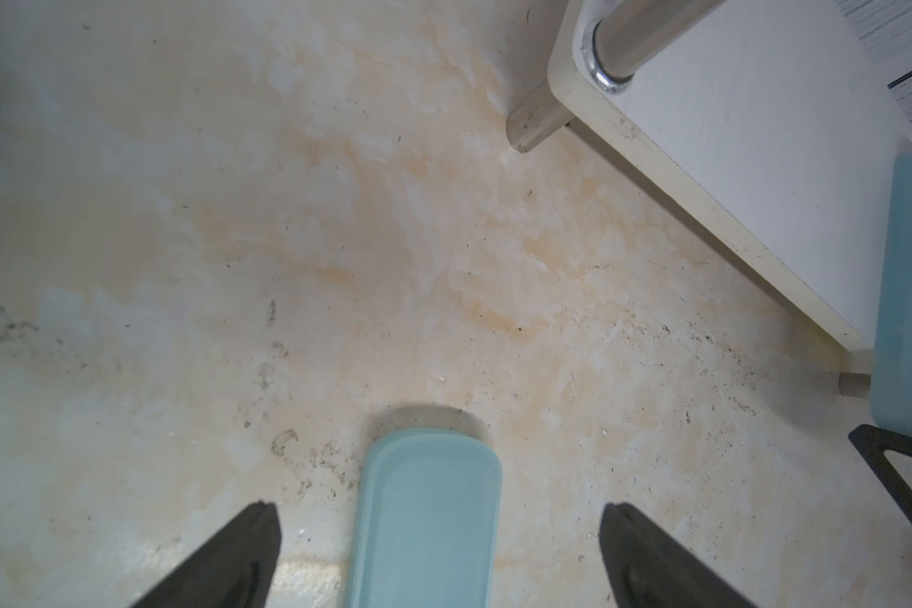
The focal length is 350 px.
The camera is separated from the teal case near (433, 475) by 6.7 inches.
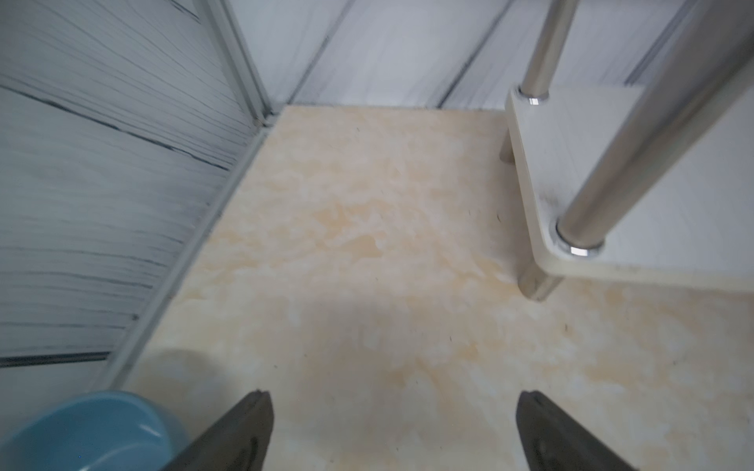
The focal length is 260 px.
The camera is separated from the blue bowl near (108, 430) by 6.1 inches.
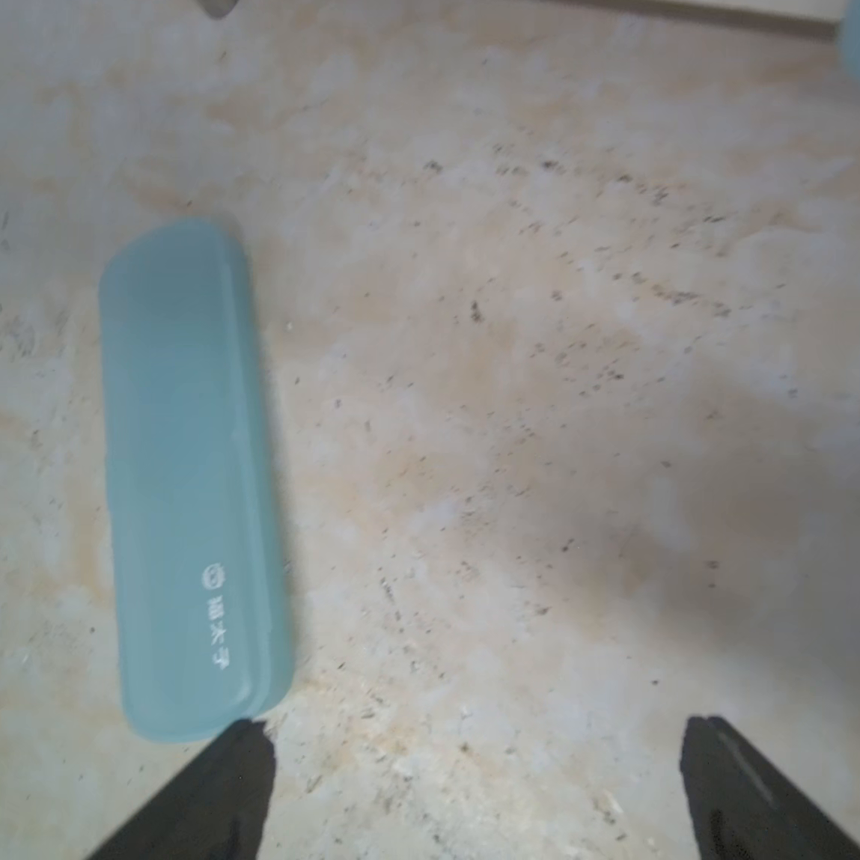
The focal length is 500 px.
The camera is separated from the teal case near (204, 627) by 7.9 inches.
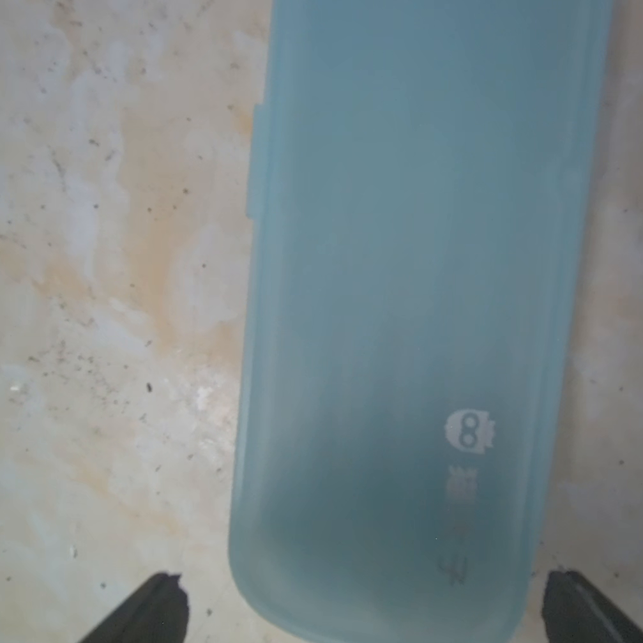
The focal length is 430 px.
The camera is separated from the teal case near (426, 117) by 4.3 inches.
